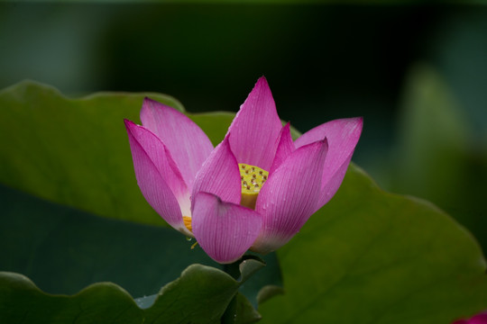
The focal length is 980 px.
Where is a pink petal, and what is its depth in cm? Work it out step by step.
Position in the image: (289, 196)
Edge pixels: (261, 252), (325, 139)
Size in pixels = √((325 − 261)² + (252 − 139)²) = 130 px
Actual size ≈ 9.7 cm
Depth = focal length × actual size / size in pixels = 980 × 9.7 / 130 = 73.1 cm
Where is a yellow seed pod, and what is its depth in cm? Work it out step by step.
Position in the image: (251, 184)
Edge pixels: (248, 207), (252, 166)
Size in pixels = √((252 − 248)² + (207 − 166)²) = 41 px
Actual size ≈ 3.5 cm
Depth = focal length × actual size / size in pixels = 980 × 3.5 / 41 = 83.7 cm
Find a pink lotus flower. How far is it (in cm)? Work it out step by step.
Position in the image: (239, 174)
Edge pixels: (136, 174), (344, 174)
Size in pixels = 344 − 136 = 208 px
Actual size ≈ 15.8 cm
Depth = focal length × actual size / size in pixels = 980 × 15.8 / 208 = 74.4 cm
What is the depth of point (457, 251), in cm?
101.5
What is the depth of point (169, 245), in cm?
101.7
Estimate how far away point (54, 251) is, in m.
1.000
